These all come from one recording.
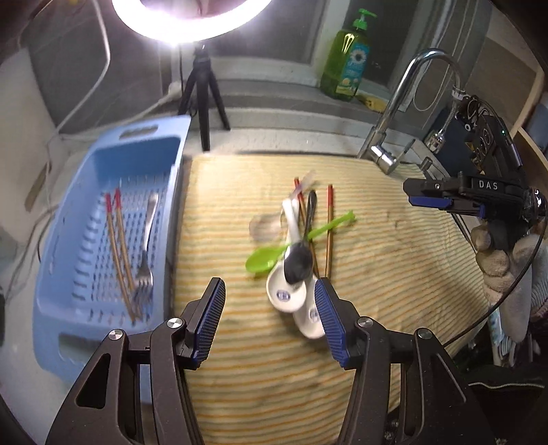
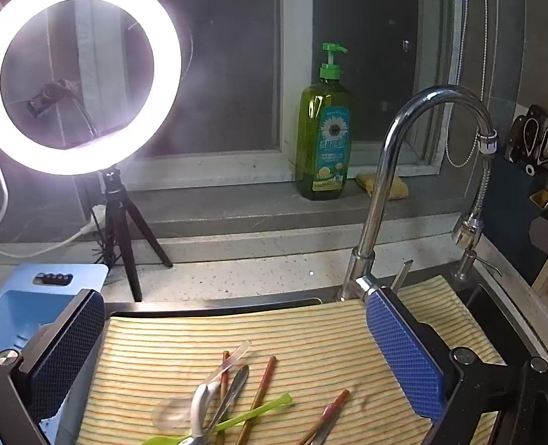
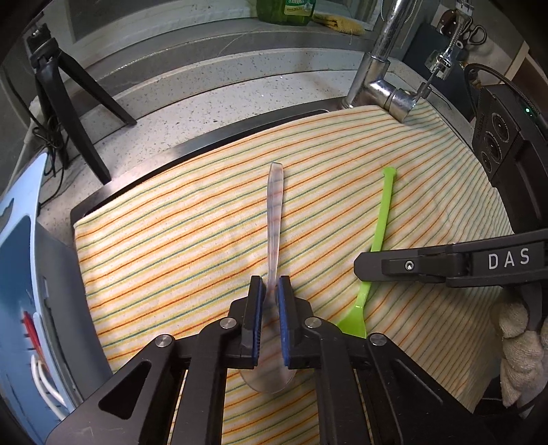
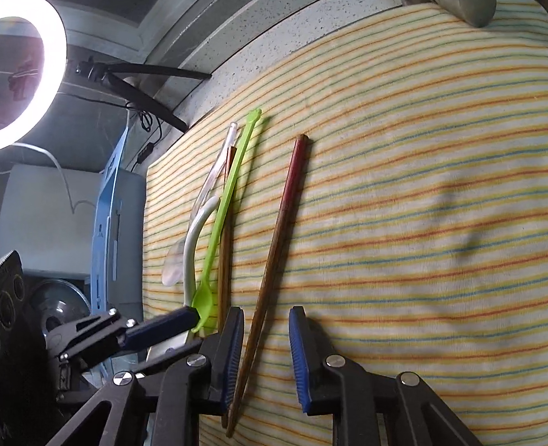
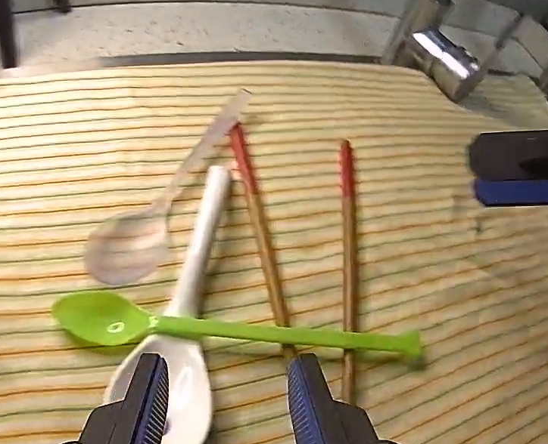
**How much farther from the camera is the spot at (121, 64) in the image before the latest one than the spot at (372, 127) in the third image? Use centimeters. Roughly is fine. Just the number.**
5

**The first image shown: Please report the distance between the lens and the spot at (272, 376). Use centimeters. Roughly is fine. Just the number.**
16

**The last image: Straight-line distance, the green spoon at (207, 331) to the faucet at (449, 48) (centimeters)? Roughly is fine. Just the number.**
32

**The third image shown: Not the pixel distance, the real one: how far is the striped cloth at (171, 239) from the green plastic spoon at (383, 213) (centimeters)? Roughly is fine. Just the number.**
16

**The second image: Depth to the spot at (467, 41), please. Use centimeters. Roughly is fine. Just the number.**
51

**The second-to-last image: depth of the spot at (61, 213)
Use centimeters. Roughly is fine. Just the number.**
46

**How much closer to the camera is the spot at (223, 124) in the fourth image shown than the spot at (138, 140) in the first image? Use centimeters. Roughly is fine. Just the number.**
5

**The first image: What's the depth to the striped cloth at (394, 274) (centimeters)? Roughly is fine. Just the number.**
25

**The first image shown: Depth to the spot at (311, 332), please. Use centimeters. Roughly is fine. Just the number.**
18

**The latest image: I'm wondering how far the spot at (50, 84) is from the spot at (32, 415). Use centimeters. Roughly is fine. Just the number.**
20

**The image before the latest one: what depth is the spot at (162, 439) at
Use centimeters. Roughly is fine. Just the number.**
4

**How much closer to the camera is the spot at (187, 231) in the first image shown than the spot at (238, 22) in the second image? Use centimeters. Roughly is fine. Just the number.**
23

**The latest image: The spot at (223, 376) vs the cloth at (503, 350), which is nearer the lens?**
spot at (223, 376)

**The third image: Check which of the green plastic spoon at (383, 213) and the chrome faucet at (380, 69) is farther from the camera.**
chrome faucet

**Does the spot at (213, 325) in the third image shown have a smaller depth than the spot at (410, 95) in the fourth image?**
Yes.

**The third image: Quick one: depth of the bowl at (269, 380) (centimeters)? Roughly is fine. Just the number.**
10

